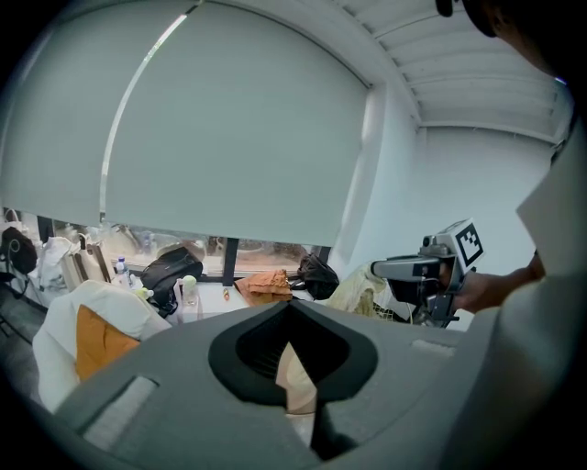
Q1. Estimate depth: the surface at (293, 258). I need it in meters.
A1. The surface at (293, 258) sits about 1.509 meters away.

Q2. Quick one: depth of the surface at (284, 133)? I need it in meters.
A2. The surface at (284, 133) sits about 0.801 meters away.

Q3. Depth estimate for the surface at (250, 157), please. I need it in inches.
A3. The camera is 29.7 inches from the surface at (250, 157).

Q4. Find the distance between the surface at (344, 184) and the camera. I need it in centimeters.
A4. Roughly 117.1 centimeters from the viewpoint.

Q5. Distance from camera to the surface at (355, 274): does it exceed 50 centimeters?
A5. No

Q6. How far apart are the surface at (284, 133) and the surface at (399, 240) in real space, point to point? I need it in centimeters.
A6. About 191.9 centimeters apart.

